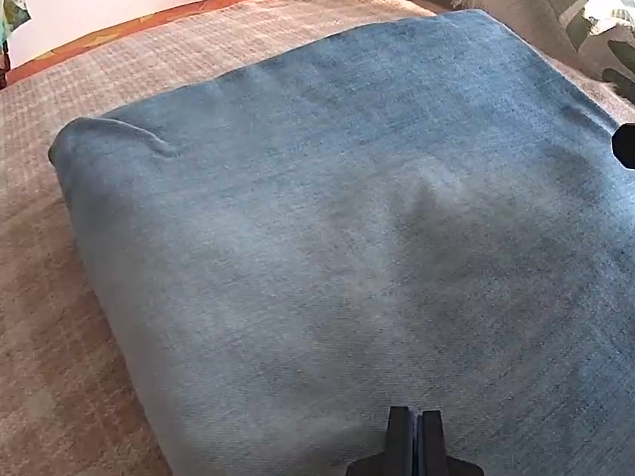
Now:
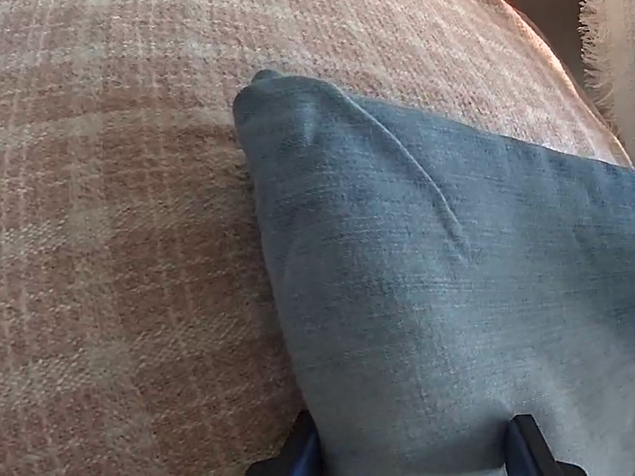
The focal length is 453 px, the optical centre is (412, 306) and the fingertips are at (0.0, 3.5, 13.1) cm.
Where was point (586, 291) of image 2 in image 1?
[335, 127]
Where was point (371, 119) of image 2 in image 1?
[105, 120]
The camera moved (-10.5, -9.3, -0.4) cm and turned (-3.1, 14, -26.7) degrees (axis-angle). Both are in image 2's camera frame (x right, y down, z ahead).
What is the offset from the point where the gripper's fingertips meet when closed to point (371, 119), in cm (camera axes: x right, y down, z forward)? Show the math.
Same point in image 1: (105, 120)
Lens distortion: too large to triangulate
Depth by eye ≈ 11.9 cm
Right of the camera ≈ -1.2 cm
Down from the camera ≈ -5.2 cm
Offset = (right, down, depth) − fingertips = (-1.2, -5.2, 11.9) − (0.0, 3.5, 13.1) = (-1.2, -8.7, -1.2) cm
Is that point where the fingertips would close? no
